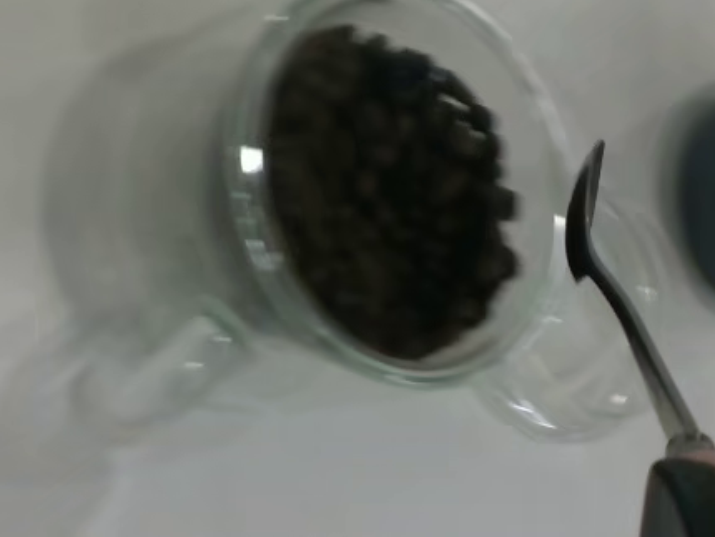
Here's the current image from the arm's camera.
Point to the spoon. (x=622, y=301)
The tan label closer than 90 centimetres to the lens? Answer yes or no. I don't see a tan label.
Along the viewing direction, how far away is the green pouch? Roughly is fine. I can't spot any green pouch.
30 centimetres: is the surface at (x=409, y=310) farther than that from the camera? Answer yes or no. no
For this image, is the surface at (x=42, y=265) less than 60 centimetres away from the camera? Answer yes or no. yes
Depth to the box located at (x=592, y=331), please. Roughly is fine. This photo doesn't show any box.
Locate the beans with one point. (x=386, y=193)
